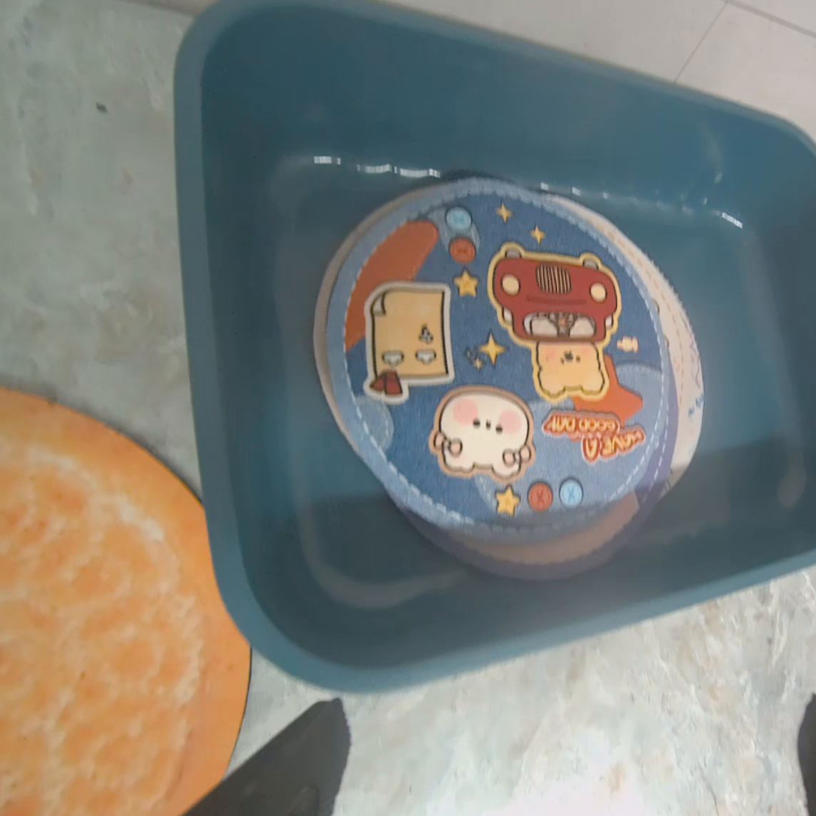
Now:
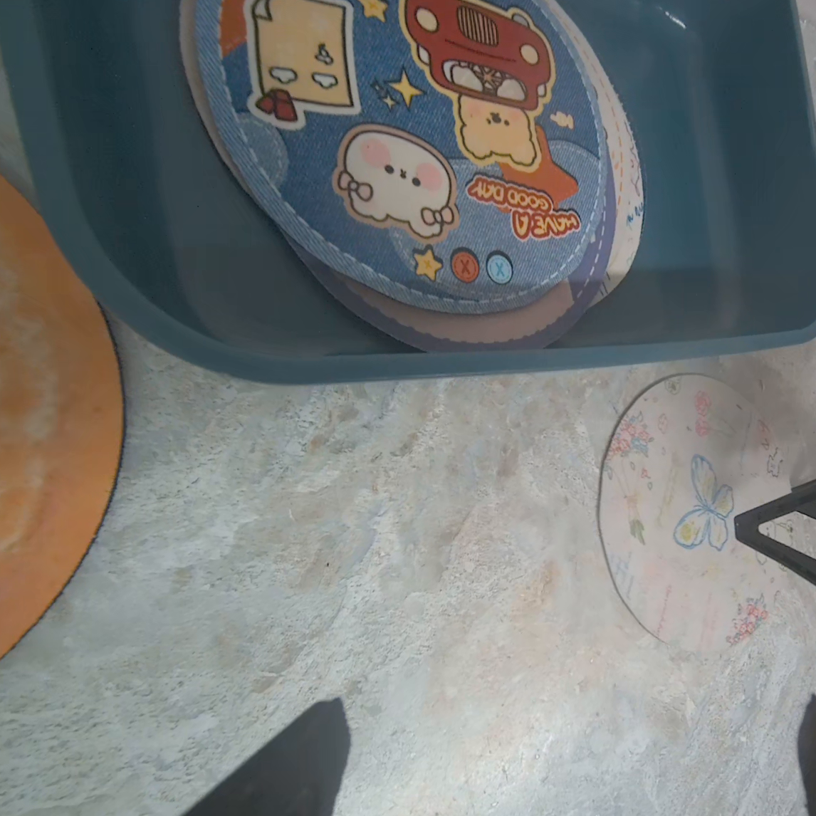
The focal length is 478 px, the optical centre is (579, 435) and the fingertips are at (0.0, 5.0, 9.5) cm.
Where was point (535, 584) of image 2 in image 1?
[601, 791]
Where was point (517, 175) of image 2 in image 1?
[587, 404]
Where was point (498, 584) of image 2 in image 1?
[565, 795]
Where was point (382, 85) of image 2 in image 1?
[472, 350]
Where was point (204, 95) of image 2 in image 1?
[329, 381]
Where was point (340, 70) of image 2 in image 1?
[438, 345]
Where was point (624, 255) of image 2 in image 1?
[687, 447]
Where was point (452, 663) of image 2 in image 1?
out of view
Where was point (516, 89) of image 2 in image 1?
[586, 326]
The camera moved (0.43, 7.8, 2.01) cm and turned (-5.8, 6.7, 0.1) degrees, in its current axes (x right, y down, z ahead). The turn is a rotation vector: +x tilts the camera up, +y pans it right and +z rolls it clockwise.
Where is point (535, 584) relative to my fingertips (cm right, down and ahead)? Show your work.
Match in image 1: (601, 791)
Lens distortion: small, but non-square pixels can throw off triangulation
Depth by eye: about 25.0 cm
Right of the camera: about -2.3 cm
Down from the camera: about 7.3 cm
Offset = (right, down, depth) - fingertips = (-2.3, 7.3, 25.0) - (0.0, 5.0, 9.5) = (-2.3, 2.3, 15.5) cm
Between the fingers? no
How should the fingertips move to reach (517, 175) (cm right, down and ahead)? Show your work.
Match in image 1: (587, 404)
Lens distortion: small, but non-square pixels can throw off triangulation
Depth by eye: about 23.6 cm
Right of the camera: about -3.1 cm
Down from the camera: about -12.0 cm
Offset = (right, down, depth) - fingertips = (-3.1, -12.0, 23.6) - (0.0, 5.0, 9.5) = (-3.1, -17.0, 14.1) cm
Between the fingers? no
